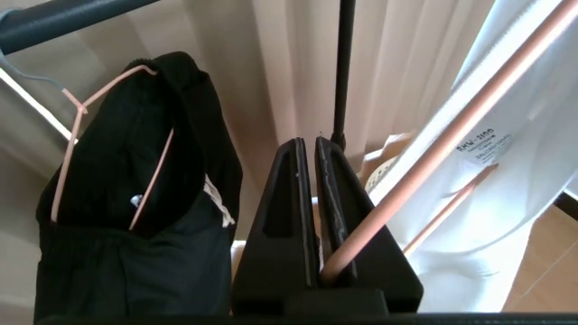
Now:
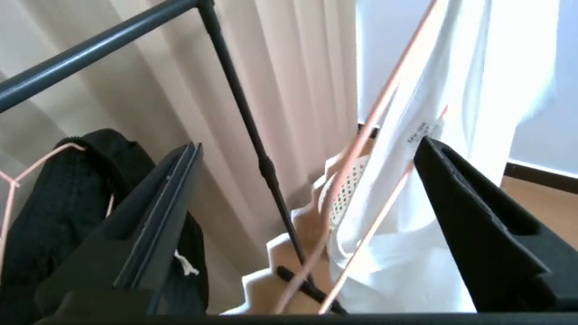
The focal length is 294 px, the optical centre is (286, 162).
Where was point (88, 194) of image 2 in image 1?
[151, 127]
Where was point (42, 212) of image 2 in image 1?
[104, 140]
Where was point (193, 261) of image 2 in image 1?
[232, 211]
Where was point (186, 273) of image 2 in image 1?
[225, 224]
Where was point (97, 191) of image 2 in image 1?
[158, 123]
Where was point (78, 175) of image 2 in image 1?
[145, 104]
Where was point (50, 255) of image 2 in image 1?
[103, 186]
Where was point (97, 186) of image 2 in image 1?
[161, 120]
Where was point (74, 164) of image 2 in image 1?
[142, 90]
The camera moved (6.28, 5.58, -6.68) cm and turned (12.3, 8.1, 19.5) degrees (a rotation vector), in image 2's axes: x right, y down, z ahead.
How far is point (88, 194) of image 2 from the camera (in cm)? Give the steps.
In image 1: (151, 127)
Lens distortion: small
With the camera's turn undone = (151, 127) rotated by (-12.3, -8.1, -19.5) degrees = (102, 248)
Shift in y = 248 - 194 = 54 px
Pixels from centre = 248 - 162 = 86 px
Depth = (focal length * move down - pixels from centre * move ahead) / shift = (294 * 5.58 - 86 * (-6.68)) / 54 = (1640.52 - (-574.48)) / 54 = 2215 / 54 = 41.0 cm
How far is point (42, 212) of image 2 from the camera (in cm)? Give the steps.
In image 1: (104, 140)
Lens distortion: small
With the camera's turn undone = (104, 140) rotated by (-12.3, -8.1, -19.5) degrees = (49, 282)
Shift in y = 282 - 212 = 70 px
Pixels from centre = 282 - 162 = 120 px
Depth = (focal length * move down - pixels from centre * move ahead) / shift = (294 * 5.58 - 120 * (-6.68)) / 70 = (1640.52 - (-801.6)) / 70 = 2442.12 / 70 = 34.9 cm
